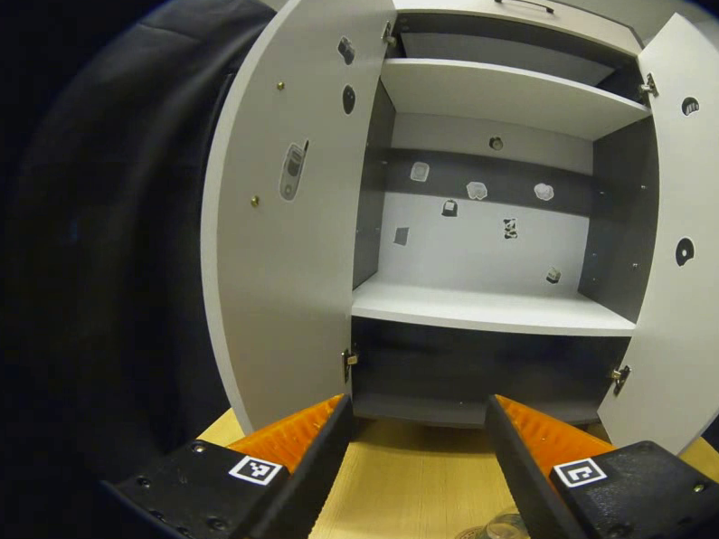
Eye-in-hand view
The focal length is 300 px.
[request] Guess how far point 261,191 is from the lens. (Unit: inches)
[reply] 7.0
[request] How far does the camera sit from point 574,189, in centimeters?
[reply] 51.0
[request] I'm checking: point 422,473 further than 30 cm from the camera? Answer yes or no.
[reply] yes
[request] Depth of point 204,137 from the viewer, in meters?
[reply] 0.586
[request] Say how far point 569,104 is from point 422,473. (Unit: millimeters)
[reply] 812
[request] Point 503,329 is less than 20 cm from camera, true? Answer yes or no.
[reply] no
